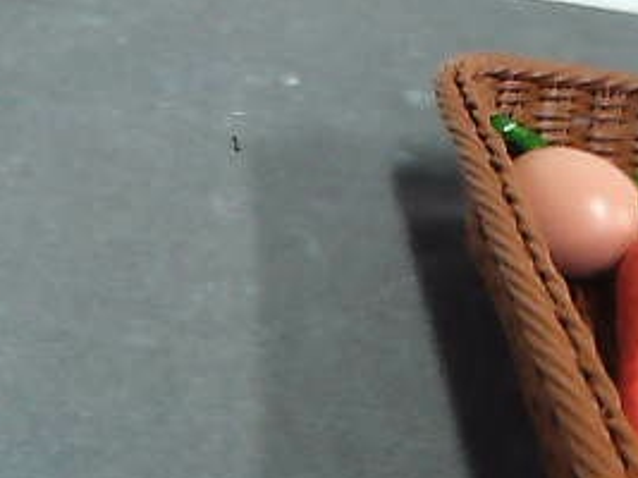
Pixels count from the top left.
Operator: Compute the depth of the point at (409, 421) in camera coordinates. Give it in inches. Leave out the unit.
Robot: 13.2
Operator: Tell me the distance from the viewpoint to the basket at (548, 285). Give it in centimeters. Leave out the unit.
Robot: 29.5
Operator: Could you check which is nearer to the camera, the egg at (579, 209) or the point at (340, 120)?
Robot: egg at (579, 209)
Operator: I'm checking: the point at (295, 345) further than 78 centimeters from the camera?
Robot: no
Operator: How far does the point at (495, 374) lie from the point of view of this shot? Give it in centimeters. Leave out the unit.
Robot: 36.6
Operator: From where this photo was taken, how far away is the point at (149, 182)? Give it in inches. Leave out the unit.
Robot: 16.9
